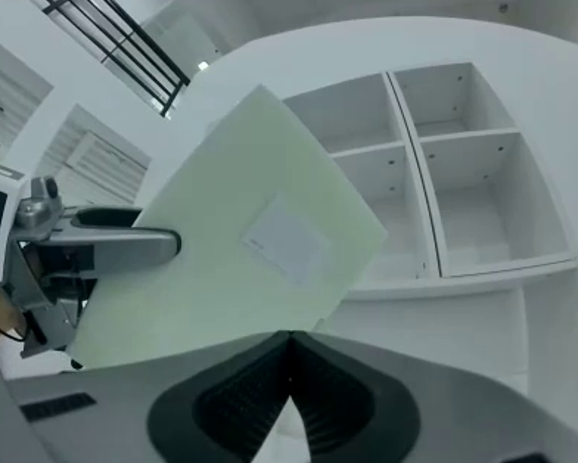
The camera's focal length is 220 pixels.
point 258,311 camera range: 21.2 centimeters
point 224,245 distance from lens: 18.7 centimeters
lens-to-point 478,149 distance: 42.2 centimeters
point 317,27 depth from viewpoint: 144.4 centimeters
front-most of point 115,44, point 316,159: point 316,159
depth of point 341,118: 75.0 centimeters
